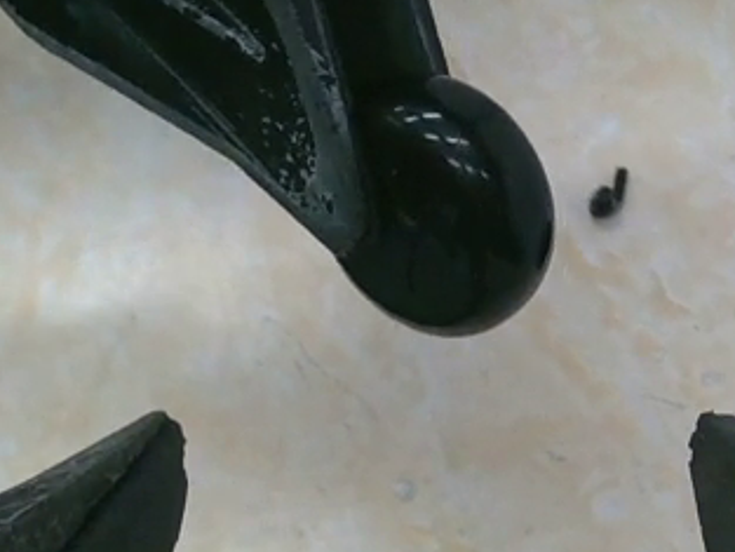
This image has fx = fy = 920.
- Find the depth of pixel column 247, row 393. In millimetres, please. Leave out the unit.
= 401
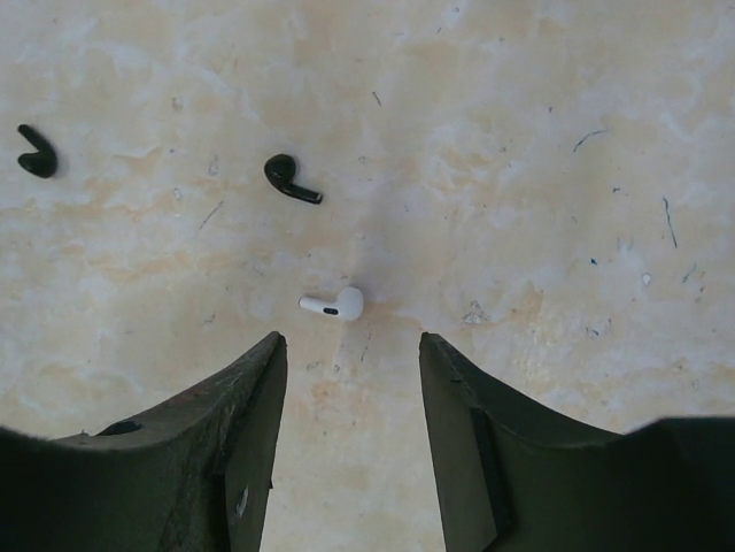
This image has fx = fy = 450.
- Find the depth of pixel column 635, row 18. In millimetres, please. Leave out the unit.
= 207
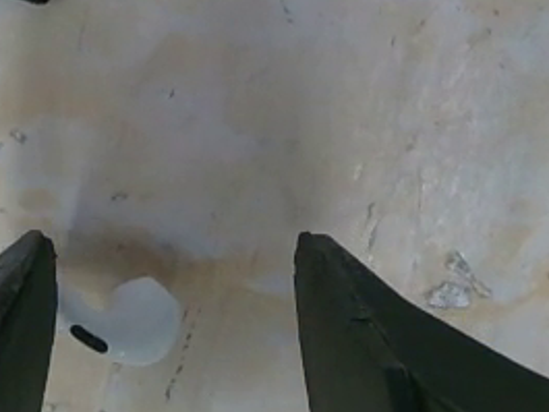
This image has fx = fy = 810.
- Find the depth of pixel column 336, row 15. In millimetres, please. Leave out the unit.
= 148
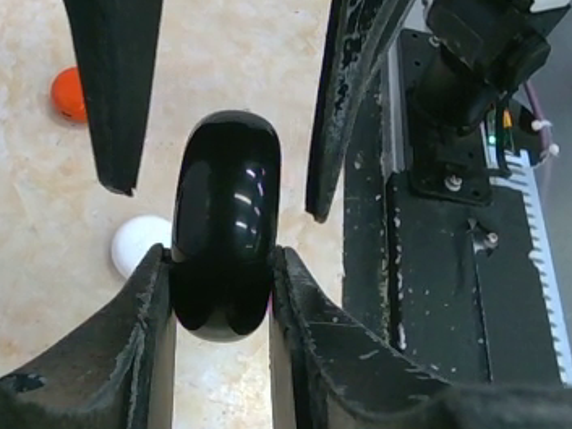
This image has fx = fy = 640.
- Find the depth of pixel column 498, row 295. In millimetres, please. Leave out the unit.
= 482
